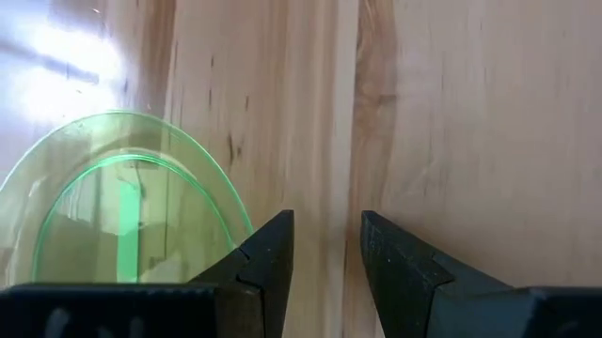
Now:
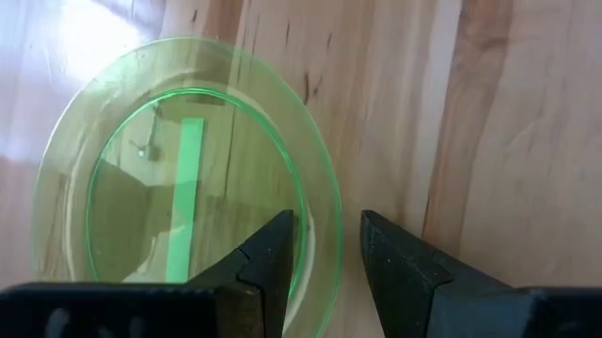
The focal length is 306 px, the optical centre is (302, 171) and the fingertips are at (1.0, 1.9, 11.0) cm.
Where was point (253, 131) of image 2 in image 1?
[186, 191]
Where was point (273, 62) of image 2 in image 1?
[199, 127]
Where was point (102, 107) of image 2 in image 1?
[46, 170]
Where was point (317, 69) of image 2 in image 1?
[239, 131]
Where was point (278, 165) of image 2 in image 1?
[211, 220]
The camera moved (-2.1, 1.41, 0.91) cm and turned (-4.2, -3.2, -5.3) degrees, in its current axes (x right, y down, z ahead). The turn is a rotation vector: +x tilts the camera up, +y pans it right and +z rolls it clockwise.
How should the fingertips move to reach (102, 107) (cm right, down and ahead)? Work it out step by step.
In image 1: (46, 170)
Lens distortion: small
Without the rotation = (46, 170) rotated by (4.2, 3.2, 5.3) degrees = (75, 126)
Parallax in x = 75 - 102 = -27 px
Pixels from centre = 75 - 302 = -227 px
Depth = (focal length * move right - pixels from centre * move ahead) / parallax = (306 * (-2.1) - (-227) * 0.91) / (-27) = (-642.6 - (-206.57)) / (-27) = -436.03 / (-27) = 16.1 cm
Right of the camera ≈ -10.7 cm
Down from the camera ≈ -3.4 cm
Offset = (right, down, depth) - fingertips = (-10.7, -3.4, 16.1) - (1.0, 1.9, 11.0) = (-11.7, -5.3, 5.1) cm
Would the fingertips close on that exact spot? no
